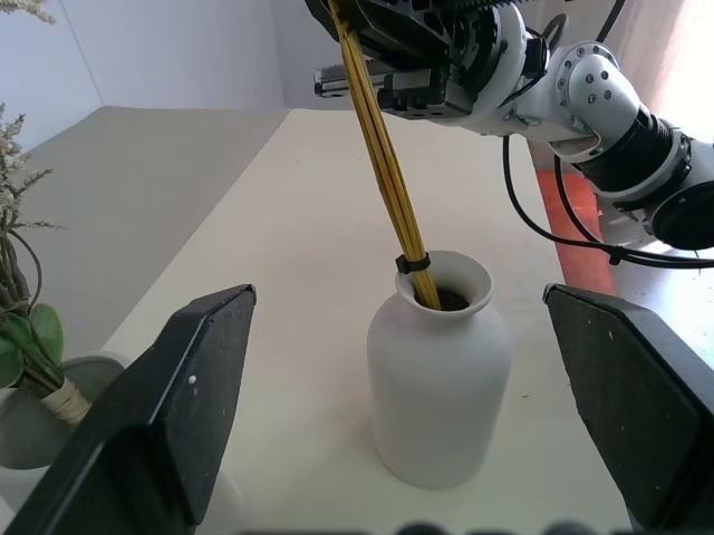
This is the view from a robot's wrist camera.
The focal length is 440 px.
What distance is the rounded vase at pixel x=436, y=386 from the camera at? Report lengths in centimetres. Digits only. 21.1
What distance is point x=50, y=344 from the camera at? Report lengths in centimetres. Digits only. 17.3
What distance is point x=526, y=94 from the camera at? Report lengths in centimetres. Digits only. 25.4
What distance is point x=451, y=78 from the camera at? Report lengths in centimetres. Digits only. 19.3
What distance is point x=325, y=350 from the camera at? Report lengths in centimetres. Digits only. 35.3
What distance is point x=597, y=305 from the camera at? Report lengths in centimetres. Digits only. 8.2
